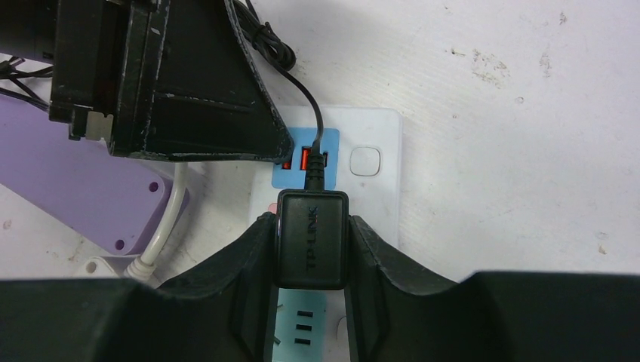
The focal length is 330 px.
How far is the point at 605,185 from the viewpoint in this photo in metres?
0.18

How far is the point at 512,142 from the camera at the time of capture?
18.9cm

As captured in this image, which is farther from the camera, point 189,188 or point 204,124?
point 189,188

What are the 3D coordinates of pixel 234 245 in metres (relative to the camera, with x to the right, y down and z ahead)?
(-0.026, 0.020, 0.103)

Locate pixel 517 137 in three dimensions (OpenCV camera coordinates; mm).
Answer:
(116, -25, 189)

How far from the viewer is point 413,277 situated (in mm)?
75

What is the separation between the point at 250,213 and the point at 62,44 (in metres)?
0.11

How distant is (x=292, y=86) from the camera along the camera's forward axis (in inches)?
8.54

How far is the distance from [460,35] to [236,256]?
0.649ft

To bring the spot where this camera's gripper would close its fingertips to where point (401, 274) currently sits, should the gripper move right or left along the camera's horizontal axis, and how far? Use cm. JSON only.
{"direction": "right", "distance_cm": 2.3}

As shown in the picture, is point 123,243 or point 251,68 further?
point 123,243

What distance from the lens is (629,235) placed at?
0.17m

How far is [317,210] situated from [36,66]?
10.74 inches

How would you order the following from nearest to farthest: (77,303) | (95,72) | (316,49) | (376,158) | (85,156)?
(77,303) < (95,72) < (376,158) < (85,156) < (316,49)

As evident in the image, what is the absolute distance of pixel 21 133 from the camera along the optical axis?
0.653ft

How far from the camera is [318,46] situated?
0.725ft

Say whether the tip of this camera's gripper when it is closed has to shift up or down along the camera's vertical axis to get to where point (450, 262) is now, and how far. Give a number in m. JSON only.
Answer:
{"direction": "down", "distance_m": 0.027}

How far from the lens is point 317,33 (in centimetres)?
22.3

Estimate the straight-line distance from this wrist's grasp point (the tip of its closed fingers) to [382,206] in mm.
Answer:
39

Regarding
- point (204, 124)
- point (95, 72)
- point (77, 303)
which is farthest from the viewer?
point (204, 124)

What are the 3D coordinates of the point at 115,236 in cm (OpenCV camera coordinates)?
(-11.2, 3.1, 18.0)

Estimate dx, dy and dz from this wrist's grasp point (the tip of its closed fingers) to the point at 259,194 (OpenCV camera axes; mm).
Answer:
(-29, -10, 30)

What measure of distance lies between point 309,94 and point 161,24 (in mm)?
96

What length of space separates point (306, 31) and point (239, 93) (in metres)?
0.11

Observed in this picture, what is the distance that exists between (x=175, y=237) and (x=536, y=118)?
0.23 meters

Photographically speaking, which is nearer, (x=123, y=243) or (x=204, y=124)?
(x=204, y=124)

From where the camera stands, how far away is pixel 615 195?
17.5 cm
